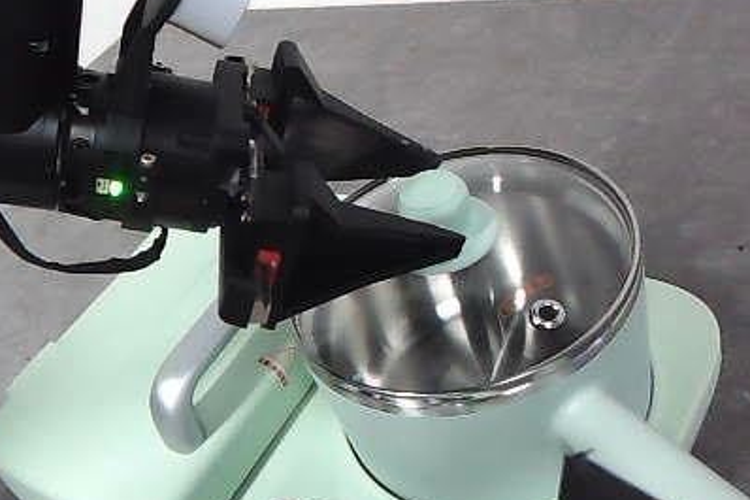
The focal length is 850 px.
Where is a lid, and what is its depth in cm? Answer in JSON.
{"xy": [553, 265], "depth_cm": 37.5}
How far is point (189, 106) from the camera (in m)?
0.306
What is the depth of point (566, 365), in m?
0.325
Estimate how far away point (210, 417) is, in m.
0.437
